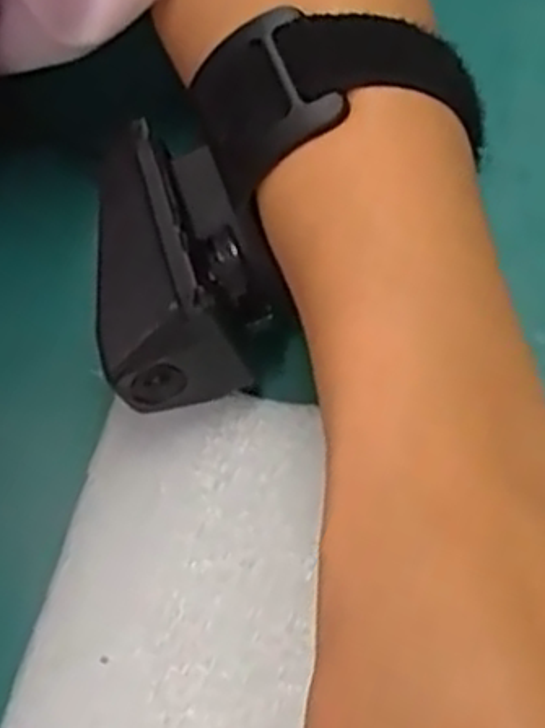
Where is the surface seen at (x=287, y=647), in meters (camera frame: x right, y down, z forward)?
(0.004, 0.057, 0.220)

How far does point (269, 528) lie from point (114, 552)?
0.034 metres

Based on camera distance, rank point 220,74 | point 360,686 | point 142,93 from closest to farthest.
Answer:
point 360,686
point 220,74
point 142,93

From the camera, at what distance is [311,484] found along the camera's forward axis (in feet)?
0.767

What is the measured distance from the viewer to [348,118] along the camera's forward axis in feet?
0.622

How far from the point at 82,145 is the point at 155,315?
0.077 meters

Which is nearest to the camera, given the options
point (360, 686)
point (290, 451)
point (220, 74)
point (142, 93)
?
point (360, 686)

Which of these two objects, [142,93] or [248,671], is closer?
[248,671]

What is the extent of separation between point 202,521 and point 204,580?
0.012 meters

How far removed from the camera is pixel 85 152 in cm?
26.9

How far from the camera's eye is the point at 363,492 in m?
0.148

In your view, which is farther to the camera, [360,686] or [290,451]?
[290,451]

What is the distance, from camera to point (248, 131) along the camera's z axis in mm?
203

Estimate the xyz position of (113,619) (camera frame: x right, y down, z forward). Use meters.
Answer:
(-0.032, 0.052, 0.226)

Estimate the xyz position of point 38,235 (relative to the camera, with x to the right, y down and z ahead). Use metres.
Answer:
(-0.060, -0.034, 0.267)

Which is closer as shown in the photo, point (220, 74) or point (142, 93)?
point (220, 74)

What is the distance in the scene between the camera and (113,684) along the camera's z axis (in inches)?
8.66

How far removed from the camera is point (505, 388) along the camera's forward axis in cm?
16.3

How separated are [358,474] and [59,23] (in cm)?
14.2

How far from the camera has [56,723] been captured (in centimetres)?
21.9

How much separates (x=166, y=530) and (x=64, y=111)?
0.387 feet

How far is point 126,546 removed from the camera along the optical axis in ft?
0.762

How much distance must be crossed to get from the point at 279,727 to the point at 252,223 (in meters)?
0.100
